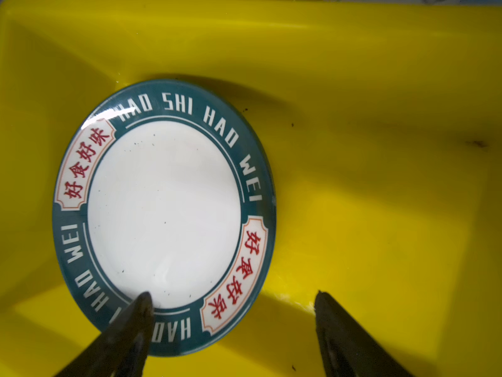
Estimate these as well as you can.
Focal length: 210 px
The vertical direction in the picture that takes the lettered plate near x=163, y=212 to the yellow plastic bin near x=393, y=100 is up.
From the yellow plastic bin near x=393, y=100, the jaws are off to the left as seen in the photo.
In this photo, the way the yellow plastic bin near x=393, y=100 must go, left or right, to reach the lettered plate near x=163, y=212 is left.
